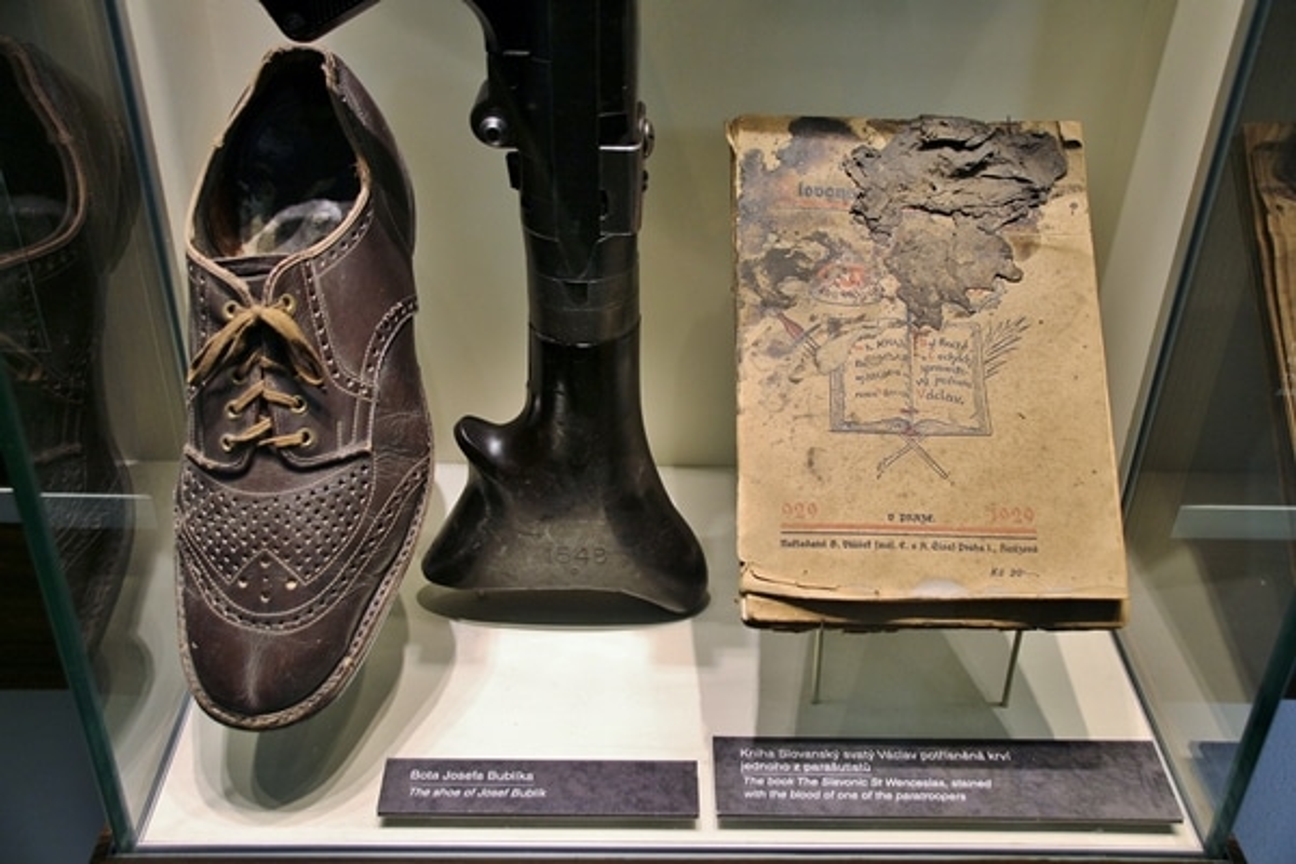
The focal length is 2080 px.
Prompt: What is the depth value of the shoe laces tied bow? Answer in inches. Number only.
Response: 33.0

Prompt: Give me a length estimate for the brown leather shoe near (299,398). Answer in inches. Number only.
Response: 10.8

Prompt: Determine whether the metal support stand near (819,668) is narrower than 2 inches. True or false?
Response: false

Prompt: For my lab report, what is the width of the brown leather shoe near (299,398)? Answer in inches. Number only.
Response: 3.7

Prompt: Can the hand, opened 4 inches, get around the old book? True or false?
Response: false

Prompt: How wide does the shoe laces tied bow measure? Answer in inches. Number only.
Response: 2.1

